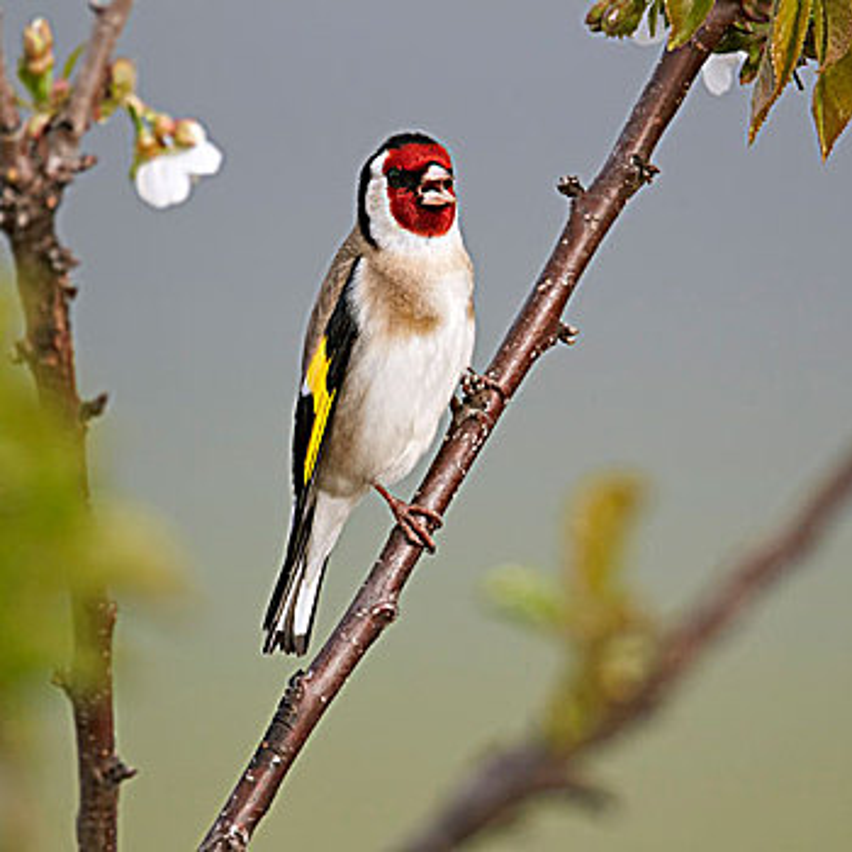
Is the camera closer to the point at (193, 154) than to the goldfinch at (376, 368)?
Yes.
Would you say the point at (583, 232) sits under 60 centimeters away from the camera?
Yes.
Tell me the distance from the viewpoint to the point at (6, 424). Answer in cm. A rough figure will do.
24 centimeters.
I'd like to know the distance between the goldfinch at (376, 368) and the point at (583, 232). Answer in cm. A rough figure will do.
15 centimeters.
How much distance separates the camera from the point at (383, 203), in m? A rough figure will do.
0.52 meters.
